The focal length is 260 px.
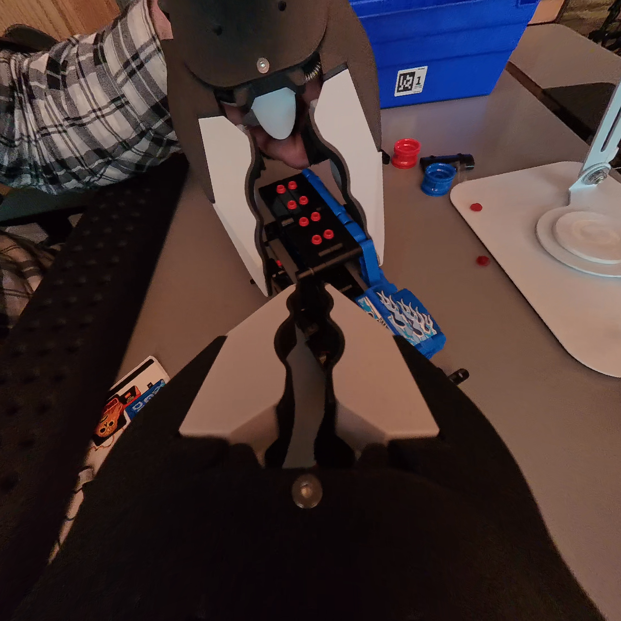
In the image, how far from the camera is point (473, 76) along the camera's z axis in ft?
1.22

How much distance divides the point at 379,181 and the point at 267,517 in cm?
15.6

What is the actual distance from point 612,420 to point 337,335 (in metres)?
0.20

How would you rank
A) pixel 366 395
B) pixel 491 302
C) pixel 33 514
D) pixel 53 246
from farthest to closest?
pixel 53 246 > pixel 491 302 > pixel 33 514 > pixel 366 395

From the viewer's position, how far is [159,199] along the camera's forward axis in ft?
0.99

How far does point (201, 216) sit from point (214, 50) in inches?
7.86

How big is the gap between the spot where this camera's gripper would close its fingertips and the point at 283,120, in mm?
99

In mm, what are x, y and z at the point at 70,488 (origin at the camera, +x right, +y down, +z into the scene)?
(-153, 114, 166)

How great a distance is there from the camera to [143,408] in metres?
0.07

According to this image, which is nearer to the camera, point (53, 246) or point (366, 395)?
point (366, 395)

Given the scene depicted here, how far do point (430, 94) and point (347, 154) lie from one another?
0.38 meters

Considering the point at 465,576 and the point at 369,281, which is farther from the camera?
the point at 369,281

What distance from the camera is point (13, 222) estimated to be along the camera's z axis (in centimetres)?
48.8

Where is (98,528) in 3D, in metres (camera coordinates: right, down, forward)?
(-0.039, 0.040, 0.047)

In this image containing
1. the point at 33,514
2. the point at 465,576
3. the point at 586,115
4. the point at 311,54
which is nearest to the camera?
the point at 465,576

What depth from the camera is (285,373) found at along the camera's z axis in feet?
0.26

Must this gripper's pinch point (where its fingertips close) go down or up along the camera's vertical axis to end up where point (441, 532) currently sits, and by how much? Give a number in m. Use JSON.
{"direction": "down", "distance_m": 0.053}

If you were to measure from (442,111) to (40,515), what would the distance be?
0.59 meters

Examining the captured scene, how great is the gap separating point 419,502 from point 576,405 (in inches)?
7.89

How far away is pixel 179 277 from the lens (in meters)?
0.26

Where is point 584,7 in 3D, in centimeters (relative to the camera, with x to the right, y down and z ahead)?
(230.3, -254.0, 218.7)

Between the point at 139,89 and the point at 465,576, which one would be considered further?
the point at 139,89

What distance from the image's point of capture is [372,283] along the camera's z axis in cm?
16.3

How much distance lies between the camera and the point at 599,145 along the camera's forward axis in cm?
23.2

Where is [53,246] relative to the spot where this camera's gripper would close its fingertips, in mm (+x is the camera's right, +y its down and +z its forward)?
(-552, -123, 408)

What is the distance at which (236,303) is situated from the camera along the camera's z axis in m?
0.24

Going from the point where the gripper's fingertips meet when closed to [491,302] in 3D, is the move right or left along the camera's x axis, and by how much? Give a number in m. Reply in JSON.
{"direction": "right", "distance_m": 0.149}
